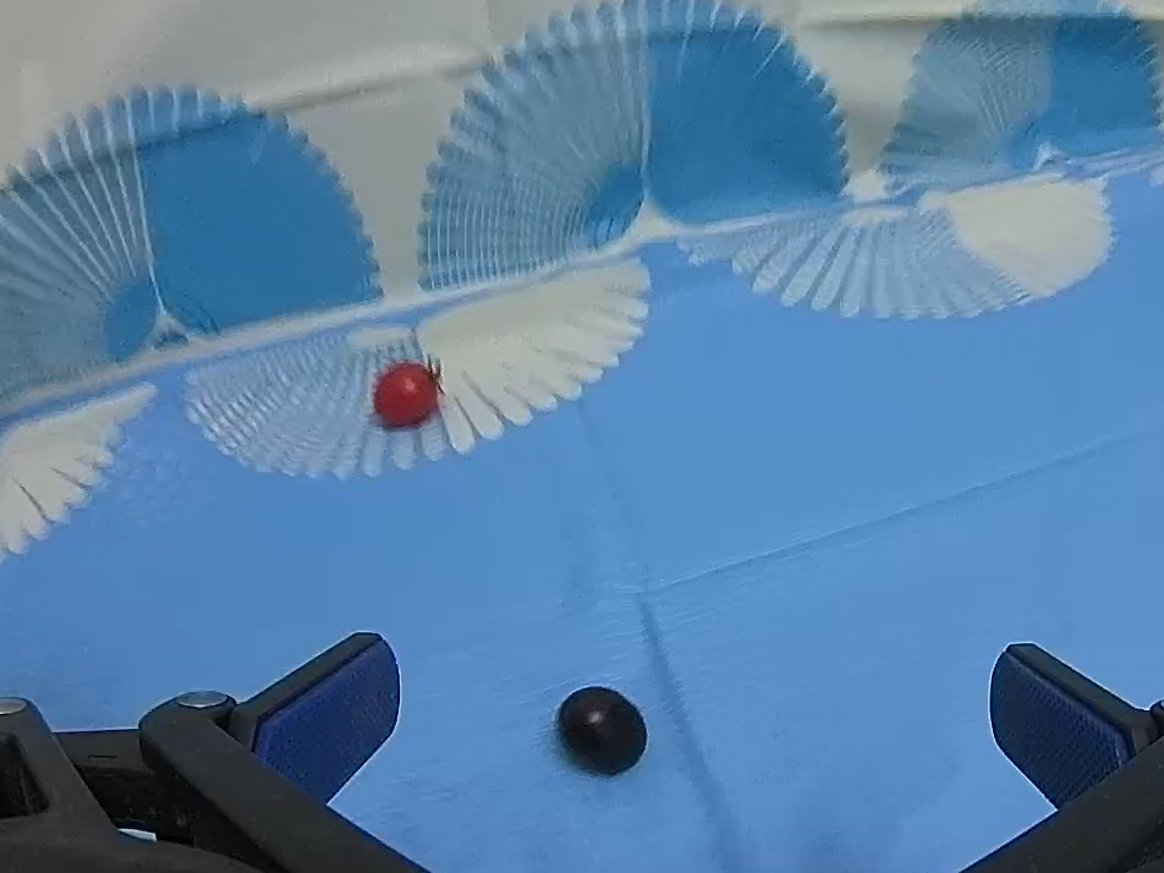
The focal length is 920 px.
Q: Which is it in the photo: is the small dark round fruit at (598, 723) up or down from the red tomato at (408, 386)?
[A] down
[B] up
A: A
Q: Imagine the robot picked up the red tomato at (408, 386) and placed it at the small dark round fruit at (598, 723). Would it have moved the object closer to the camera or farther from the camera?
[A] closer
[B] farther
A: A
Q: In this image, would the red tomato at (408, 386) be right or left of the small dark round fruit at (598, 723)?
[A] left
[B] right
A: A
Q: Does the small dark round fruit at (598, 723) have a width smaller than 0.68 in?
[A] Yes
[B] No
A: B
